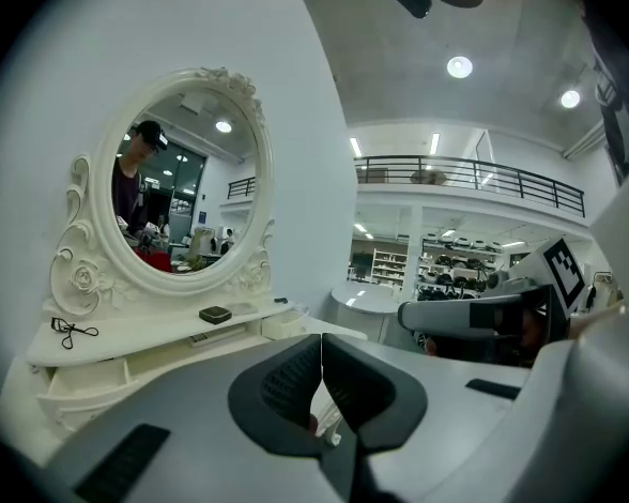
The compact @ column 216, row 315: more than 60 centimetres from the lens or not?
no
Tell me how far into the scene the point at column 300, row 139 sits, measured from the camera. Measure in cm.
~76 centimetres
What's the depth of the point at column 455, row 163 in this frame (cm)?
~303 centimetres
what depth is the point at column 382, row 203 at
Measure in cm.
~355 centimetres
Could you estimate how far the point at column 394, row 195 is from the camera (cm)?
~341 centimetres
